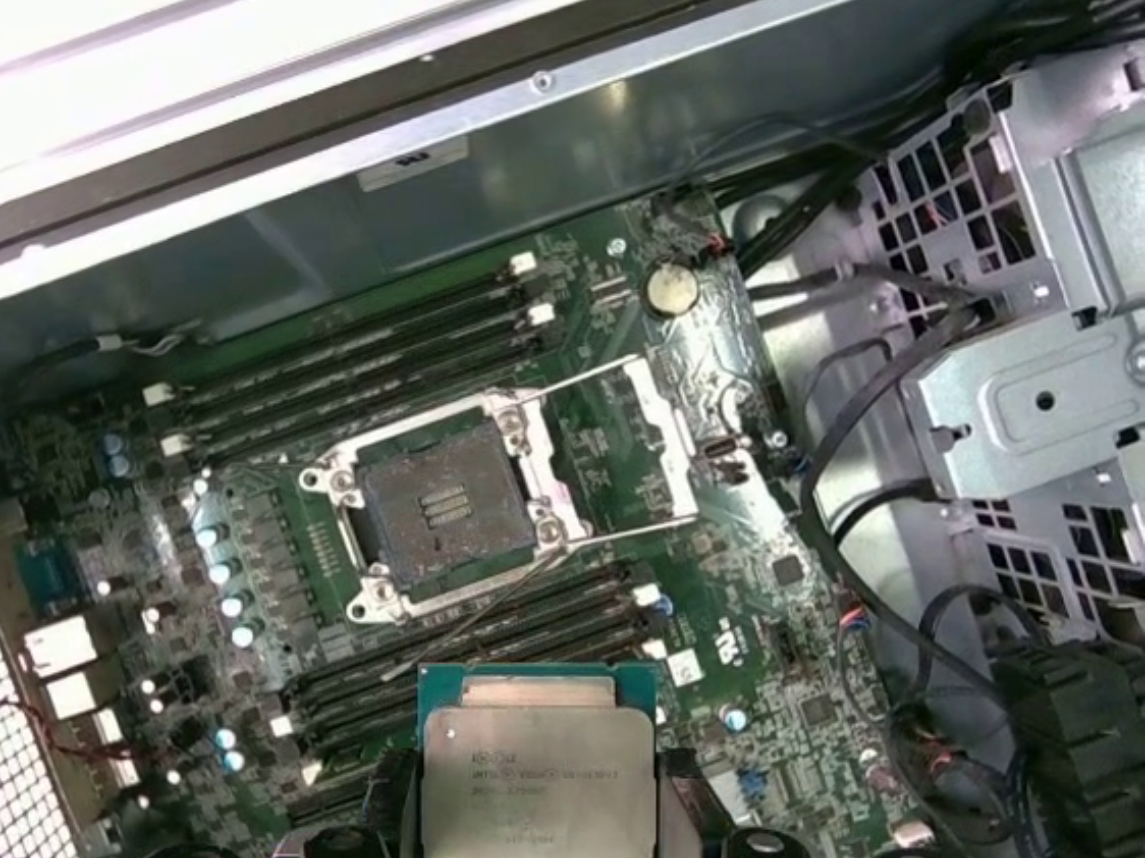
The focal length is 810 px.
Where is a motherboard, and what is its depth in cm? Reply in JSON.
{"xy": [518, 453], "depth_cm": 31.9}
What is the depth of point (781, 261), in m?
0.34
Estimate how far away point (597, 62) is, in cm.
17.4
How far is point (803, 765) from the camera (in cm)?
32.9
